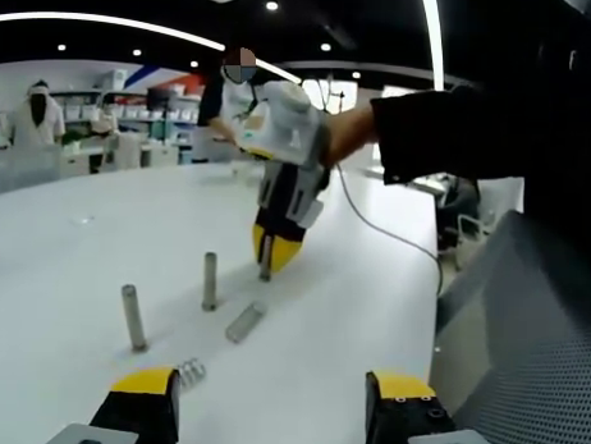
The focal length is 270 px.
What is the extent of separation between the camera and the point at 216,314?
24.4cm

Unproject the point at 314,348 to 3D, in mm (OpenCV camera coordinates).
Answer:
(17, 110, 219)

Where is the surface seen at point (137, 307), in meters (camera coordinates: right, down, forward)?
(-0.116, 0.061, 0.167)

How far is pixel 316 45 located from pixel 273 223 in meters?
4.676

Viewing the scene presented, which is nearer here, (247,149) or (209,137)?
(247,149)

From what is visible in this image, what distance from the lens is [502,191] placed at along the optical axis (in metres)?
2.805

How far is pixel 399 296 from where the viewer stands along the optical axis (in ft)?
1.091

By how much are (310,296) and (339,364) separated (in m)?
0.107

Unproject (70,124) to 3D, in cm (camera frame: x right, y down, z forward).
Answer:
(-347.1, -165.7, 297.5)

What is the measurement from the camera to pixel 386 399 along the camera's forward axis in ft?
0.260

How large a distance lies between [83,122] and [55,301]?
4.605 meters

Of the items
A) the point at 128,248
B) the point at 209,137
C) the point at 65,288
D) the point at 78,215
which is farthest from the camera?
the point at 209,137

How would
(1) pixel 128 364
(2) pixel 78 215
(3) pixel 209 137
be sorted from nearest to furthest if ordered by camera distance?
(1) pixel 128 364 < (2) pixel 78 215 < (3) pixel 209 137

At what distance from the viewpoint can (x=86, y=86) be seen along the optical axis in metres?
3.067

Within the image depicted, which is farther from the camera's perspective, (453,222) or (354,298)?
(453,222)

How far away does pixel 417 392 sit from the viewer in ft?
0.267

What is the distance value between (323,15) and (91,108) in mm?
3800

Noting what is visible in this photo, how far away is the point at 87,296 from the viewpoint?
0.217 meters

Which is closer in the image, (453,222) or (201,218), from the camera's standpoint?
(201,218)

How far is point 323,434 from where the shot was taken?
136 millimetres

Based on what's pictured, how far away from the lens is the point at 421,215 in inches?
35.91

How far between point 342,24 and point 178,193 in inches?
152.55

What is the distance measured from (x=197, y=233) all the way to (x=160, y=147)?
2903mm
